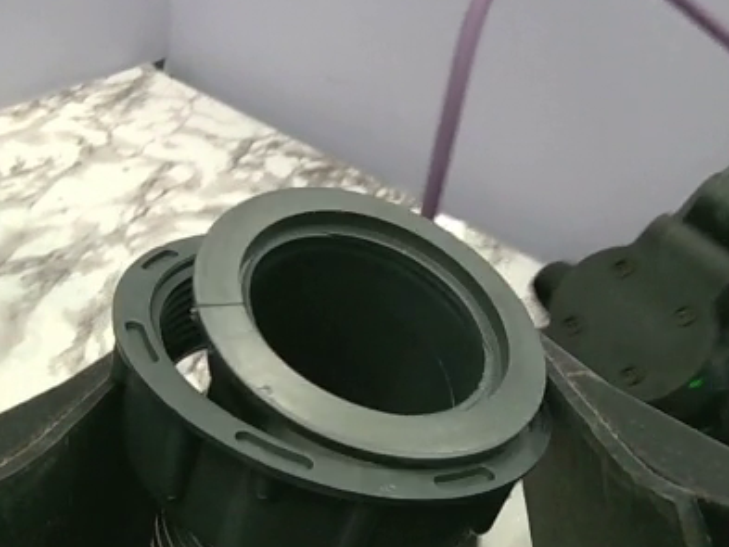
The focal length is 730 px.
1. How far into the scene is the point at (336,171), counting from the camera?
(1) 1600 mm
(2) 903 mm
2
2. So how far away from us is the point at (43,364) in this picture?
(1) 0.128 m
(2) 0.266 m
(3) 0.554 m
3
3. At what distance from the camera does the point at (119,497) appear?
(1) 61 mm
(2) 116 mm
2
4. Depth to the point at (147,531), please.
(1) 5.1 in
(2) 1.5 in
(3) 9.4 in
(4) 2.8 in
1
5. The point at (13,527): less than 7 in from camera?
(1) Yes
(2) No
1
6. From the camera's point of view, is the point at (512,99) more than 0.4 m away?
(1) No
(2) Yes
2
